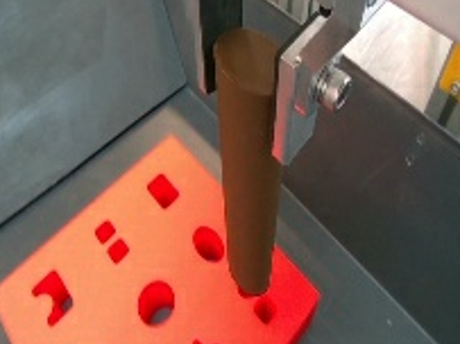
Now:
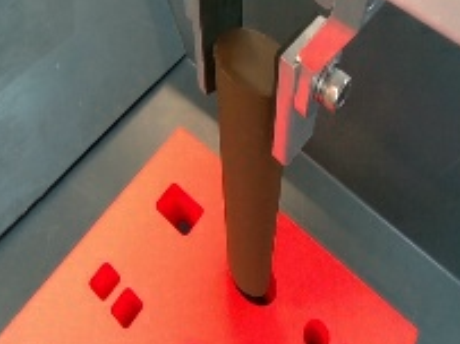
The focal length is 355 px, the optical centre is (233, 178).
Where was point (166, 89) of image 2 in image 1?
[167, 109]
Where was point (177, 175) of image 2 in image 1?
[165, 168]
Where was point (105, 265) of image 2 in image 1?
[106, 222]
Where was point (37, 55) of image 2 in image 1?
[74, 71]
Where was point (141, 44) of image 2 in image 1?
[152, 72]
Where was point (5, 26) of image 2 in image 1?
[54, 48]
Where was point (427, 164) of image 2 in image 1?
[347, 182]
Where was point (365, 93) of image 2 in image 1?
hidden
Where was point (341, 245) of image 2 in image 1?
[284, 239]
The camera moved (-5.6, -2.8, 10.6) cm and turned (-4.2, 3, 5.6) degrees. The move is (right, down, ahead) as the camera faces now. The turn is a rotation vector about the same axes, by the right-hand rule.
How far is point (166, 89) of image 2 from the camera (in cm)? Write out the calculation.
In image 1: (167, 109)
Lens distortion: small, but non-square pixels can throw off triangulation
Depth by eye ~ 40.8 cm
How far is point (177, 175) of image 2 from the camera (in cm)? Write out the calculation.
In image 1: (165, 168)
Lens distortion: small
Without the rotation = (165, 168) rotated by (4.2, -3, -5.6) degrees = (143, 149)
Shift in x = 143 - 177 = -34 px
Pixels from centre = 143 - 233 = -90 px
Depth = (focal length * move right - pixels from centre * move ahead) / shift = (355 * (-5.6) - (-90) * 10.6) / (-34) = (-1988 - (-954)) / (-34) = -1034 / (-34) = 30.4 cm
